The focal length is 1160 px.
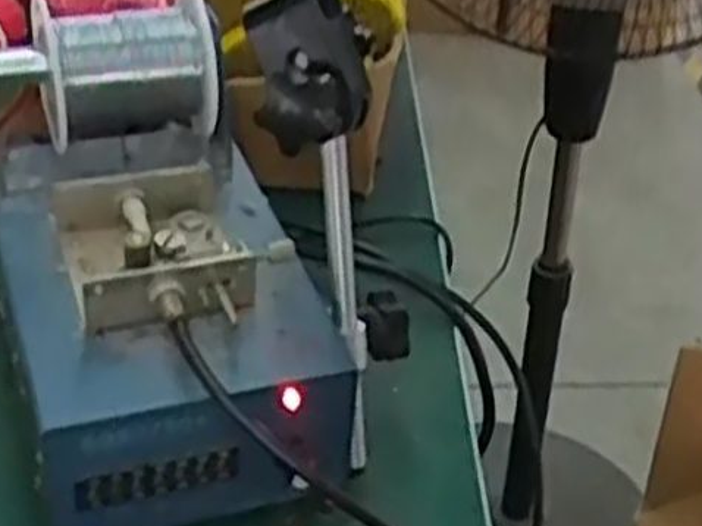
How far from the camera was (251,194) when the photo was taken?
0.506 meters

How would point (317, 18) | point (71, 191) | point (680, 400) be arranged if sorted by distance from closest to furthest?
point (317, 18), point (71, 191), point (680, 400)

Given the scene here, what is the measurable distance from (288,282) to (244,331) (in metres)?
0.029

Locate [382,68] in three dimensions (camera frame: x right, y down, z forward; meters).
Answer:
(0.017, -0.104, 0.625)

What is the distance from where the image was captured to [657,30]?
36.09 inches

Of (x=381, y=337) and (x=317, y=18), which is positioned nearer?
(x=317, y=18)

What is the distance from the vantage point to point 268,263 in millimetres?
450

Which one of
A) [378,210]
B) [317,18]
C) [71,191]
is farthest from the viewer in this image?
[378,210]

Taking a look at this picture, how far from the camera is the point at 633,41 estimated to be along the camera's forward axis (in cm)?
93.1

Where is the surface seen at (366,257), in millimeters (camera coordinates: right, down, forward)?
(8, -3, 588)

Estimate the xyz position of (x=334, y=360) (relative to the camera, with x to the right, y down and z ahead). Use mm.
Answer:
(-6, 36, 432)

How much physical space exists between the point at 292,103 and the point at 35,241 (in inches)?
4.75

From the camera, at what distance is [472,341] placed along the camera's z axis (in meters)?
0.559

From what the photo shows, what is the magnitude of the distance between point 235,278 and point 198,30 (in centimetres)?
12.7

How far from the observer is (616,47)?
0.963 m

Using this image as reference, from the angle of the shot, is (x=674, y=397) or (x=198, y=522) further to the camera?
(x=674, y=397)

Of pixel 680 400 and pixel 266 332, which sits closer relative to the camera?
pixel 266 332

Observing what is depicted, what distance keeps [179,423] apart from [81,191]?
0.371ft

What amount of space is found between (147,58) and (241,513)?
0.198 metres

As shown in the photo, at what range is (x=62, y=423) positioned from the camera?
0.390 metres

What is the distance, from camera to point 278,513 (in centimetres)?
45.2

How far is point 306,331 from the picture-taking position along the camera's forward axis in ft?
1.451

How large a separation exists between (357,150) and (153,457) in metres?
0.263
